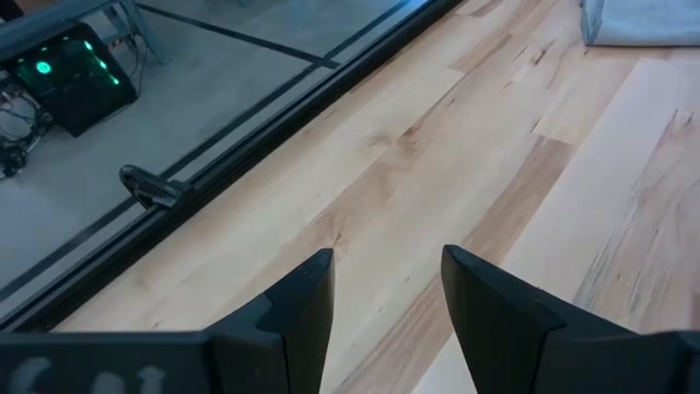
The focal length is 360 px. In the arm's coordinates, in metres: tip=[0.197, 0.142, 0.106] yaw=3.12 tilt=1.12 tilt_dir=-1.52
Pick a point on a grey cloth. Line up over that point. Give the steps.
Grey cloth: at (620, 22)
Where the gripper would land: (405, 382)
Offset right in the image ≈ 0.252 m
Offset up in the image ≈ 0.315 m
Image right, in the arm's axes = (cos(yaw), sin(yaw)) = (cos(3.12), sin(3.12)) = (-1.000, 0.022)
Image up, in the arm's axes = (-sin(yaw), cos(yaw)) = (-0.022, -1.000)
Move = offset right × image right + offset up × image up = 0.252 × (-1.000, 0.022) + 0.315 × (-0.022, -1.000) = (-0.259, -0.309) m
Goal = tip + move = (0.197, 0.142) + (-0.259, -0.309) = (-0.062, -0.167) m
Length of the move = √((-0.259)² + (-0.309)²) = 0.403 m
Lined up already (within 0.02 m)? 0.403 ≥ 0.02, so no
